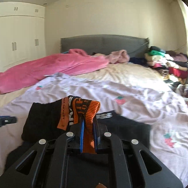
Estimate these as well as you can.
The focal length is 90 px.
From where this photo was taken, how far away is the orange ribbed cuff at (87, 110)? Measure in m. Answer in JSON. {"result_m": 0.11}
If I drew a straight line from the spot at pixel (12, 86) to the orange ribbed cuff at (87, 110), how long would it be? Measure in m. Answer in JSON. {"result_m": 0.92}
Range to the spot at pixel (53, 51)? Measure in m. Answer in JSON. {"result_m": 2.29}
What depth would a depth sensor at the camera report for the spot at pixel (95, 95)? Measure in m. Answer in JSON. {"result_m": 0.46}
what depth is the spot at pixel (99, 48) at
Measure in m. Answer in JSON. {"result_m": 1.81}
